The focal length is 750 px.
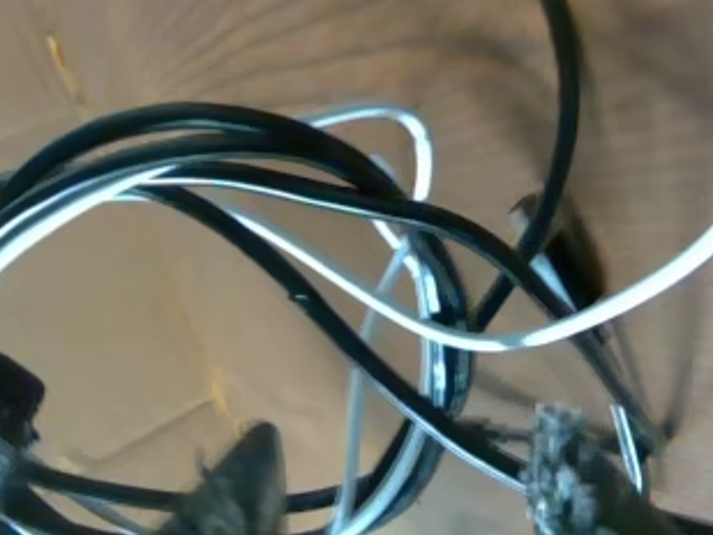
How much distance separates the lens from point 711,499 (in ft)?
0.634

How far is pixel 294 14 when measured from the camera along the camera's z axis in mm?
275

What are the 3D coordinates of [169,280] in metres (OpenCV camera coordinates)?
(-0.223, 0.014, 0.912)

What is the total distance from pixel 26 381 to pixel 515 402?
0.166 metres

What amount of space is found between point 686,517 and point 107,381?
79.3 centimetres

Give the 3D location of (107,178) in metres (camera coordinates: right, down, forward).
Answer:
(-0.043, -0.015, 0.130)

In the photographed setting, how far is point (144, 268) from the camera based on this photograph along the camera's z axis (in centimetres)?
91.1

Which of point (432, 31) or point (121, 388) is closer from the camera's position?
point (432, 31)

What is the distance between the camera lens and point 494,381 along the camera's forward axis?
27.0cm

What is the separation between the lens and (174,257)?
792mm

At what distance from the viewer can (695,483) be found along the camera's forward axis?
196 mm

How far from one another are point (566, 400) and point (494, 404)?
48 millimetres

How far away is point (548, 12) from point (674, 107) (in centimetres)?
3.5

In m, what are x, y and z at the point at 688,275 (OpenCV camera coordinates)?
(0.073, 0.002, 0.162)

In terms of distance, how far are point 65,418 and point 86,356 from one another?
73 millimetres

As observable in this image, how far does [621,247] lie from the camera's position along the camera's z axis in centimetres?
17.8

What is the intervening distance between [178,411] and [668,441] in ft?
2.635

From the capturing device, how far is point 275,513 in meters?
0.087

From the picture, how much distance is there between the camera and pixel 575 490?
74 mm

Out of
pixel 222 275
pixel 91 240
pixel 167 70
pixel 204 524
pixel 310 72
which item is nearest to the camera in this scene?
pixel 204 524

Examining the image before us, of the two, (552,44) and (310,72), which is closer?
(552,44)

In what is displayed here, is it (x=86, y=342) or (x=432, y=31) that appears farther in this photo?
(x=86, y=342)

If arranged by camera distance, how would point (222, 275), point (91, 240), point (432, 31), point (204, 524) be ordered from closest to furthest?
1. point (204, 524)
2. point (432, 31)
3. point (222, 275)
4. point (91, 240)
